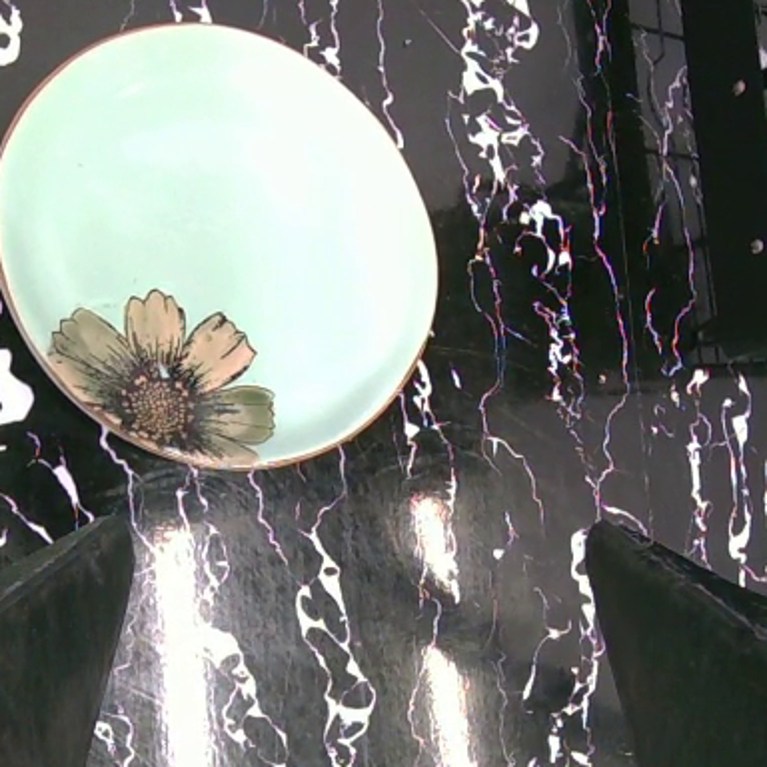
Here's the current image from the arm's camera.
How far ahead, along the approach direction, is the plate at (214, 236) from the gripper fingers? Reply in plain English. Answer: 21.3 centimeters ahead.
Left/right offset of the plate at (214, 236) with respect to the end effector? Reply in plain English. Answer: Roughly 7.2 centimeters left.
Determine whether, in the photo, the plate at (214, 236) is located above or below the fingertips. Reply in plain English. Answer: The plate at (214, 236) appears above the fingertips in the photo.
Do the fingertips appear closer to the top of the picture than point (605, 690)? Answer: Yes.
